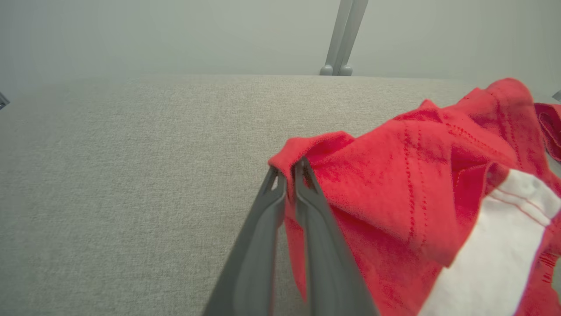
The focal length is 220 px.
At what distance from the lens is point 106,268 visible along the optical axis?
0.15 metres

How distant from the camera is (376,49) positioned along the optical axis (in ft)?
2.11

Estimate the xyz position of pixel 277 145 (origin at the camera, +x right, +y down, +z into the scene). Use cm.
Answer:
(-0.3, -0.6, 23.7)

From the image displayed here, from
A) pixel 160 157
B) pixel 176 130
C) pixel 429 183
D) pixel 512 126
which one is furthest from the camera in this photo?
pixel 176 130

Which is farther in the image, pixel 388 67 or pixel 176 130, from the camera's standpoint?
pixel 388 67

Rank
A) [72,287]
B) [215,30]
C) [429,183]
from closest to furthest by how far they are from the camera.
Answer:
[429,183] < [72,287] < [215,30]

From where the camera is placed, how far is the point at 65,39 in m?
0.50

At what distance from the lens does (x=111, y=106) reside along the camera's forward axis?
0.26 metres

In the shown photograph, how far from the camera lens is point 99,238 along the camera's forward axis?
162 mm

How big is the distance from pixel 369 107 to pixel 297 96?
10.3 centimetres

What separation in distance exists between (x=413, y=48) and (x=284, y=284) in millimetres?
771

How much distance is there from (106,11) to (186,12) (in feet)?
0.60

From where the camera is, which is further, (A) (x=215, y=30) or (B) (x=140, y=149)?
(A) (x=215, y=30)

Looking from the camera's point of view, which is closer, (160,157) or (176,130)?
(160,157)

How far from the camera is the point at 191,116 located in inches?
10.26

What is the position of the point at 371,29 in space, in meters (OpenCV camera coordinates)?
(0.259, -0.344, 0.597)

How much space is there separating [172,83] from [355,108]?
27.1cm

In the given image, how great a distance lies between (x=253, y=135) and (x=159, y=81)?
0.623 ft

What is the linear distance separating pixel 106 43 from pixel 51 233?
22.25 inches

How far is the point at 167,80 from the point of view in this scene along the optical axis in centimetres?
32.4

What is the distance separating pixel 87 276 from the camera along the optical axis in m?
0.14

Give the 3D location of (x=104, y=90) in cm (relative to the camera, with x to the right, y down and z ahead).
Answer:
(-24.9, -8.5, 29.3)

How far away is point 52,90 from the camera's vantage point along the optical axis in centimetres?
29.4
